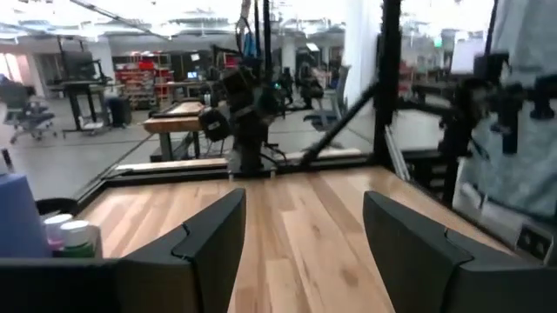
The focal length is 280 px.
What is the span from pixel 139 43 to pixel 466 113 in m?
5.381

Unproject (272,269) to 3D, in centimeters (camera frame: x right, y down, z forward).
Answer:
(-1.1, 15.7, 39.8)

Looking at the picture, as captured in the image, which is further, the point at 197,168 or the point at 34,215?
the point at 197,168

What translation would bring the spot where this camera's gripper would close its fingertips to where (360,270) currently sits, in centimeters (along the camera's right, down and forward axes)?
(10.2, 13.7, 28.1)

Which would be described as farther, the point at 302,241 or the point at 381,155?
the point at 381,155

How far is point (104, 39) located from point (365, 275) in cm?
580.1

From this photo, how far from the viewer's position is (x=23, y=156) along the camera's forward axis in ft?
13.208

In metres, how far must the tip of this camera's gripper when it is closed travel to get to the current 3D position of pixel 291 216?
0.440

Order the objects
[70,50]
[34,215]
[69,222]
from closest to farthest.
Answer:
[34,215]
[69,222]
[70,50]

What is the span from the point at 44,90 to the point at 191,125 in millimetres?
4853

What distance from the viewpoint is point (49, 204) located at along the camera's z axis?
532 millimetres

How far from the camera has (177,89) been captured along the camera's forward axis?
5.181 metres

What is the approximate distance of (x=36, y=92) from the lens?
4.818 meters

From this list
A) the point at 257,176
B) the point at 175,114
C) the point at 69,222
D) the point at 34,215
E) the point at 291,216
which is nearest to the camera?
the point at 34,215

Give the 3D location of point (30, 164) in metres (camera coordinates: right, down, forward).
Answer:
(-3.300, 0.078, 3.675)

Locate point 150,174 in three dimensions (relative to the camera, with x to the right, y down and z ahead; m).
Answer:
(-0.348, 0.042, 0.756)

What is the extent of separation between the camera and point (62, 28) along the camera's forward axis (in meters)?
4.630

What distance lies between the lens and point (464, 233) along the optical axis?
46.9cm

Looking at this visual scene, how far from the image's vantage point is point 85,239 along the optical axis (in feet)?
1.077

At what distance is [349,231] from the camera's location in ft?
1.590

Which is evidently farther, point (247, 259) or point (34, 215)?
point (247, 259)

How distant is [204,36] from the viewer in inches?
194.17

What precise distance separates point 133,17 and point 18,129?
9.115ft

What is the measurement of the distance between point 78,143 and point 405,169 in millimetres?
5320

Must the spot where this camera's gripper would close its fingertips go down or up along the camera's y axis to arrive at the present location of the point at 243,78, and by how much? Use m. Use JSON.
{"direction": "up", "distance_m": 0.178}

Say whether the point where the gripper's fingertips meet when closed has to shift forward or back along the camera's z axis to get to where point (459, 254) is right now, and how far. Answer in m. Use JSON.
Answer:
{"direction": "back", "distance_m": 0.049}

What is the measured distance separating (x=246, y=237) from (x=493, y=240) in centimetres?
40.1
